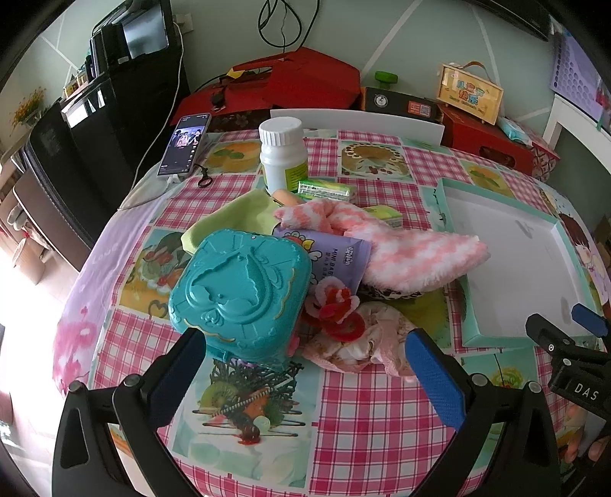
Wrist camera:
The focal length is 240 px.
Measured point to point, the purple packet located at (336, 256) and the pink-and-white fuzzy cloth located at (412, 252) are 0.057 metres apart.
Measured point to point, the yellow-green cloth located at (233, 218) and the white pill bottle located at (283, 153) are 0.098 metres apart.
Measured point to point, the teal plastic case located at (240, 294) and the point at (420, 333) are 0.094 metres apart.
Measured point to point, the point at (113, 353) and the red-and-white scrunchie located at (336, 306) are 0.242 metres apart.
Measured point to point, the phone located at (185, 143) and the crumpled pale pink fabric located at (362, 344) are 0.444 metres apart.
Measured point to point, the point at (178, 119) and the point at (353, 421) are 0.736 metres apart.
